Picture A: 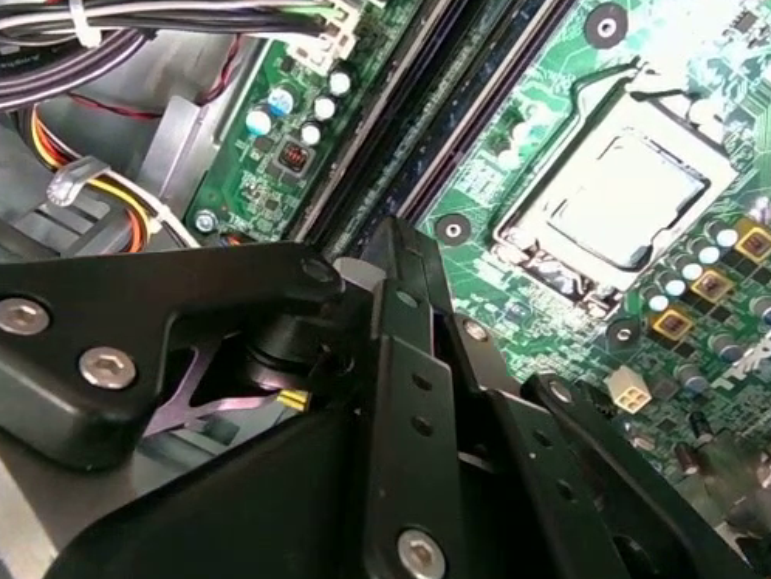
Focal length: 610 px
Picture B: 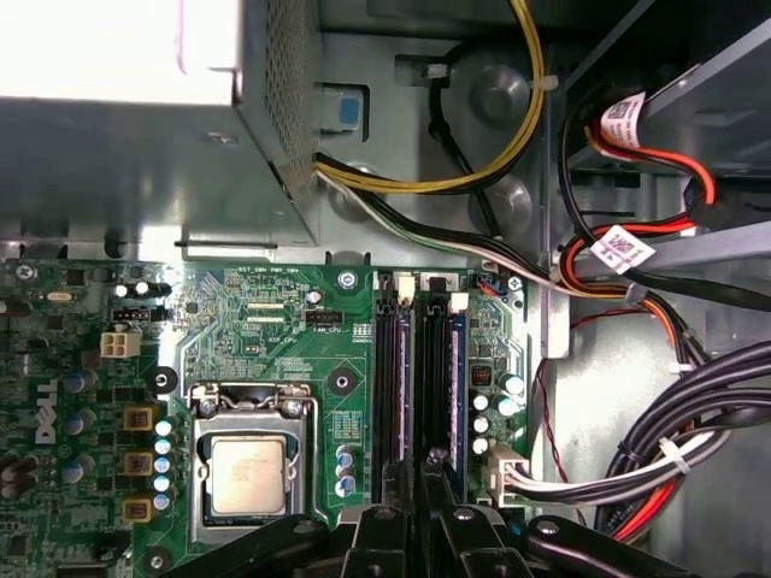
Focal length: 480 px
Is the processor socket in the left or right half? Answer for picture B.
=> Left.
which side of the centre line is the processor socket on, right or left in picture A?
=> Right.
